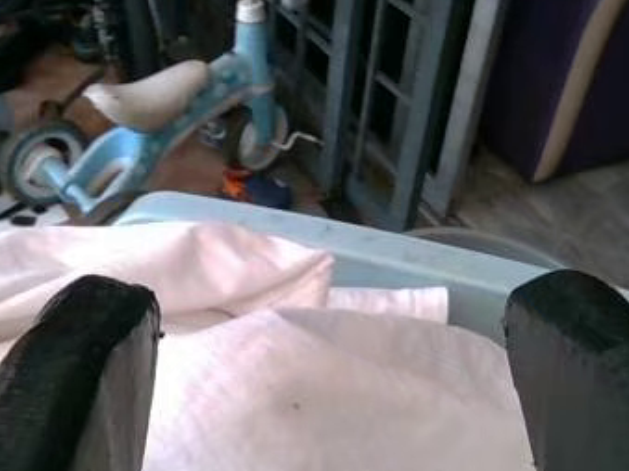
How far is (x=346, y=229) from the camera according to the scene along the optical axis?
1.264 ft

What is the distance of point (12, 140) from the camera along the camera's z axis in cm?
124.4

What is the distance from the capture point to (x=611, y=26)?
1249 mm

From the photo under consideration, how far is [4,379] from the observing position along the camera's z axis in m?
0.070

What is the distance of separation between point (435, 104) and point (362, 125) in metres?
0.174

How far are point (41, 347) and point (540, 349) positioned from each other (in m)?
0.058

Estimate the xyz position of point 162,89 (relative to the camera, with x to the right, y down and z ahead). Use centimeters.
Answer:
(-24.2, -23.2, 119.1)

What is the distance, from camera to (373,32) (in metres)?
1.194

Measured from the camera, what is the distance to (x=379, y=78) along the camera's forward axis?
123.6 centimetres

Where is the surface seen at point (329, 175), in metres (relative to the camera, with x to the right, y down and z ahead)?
(0.026, -0.107, 1.339)

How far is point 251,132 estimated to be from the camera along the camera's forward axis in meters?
1.348

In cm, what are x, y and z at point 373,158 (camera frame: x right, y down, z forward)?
(10.1, -13.3, 130.1)

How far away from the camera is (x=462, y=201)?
141.3cm

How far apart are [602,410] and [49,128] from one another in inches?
51.02

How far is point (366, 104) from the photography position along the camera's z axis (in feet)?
4.127
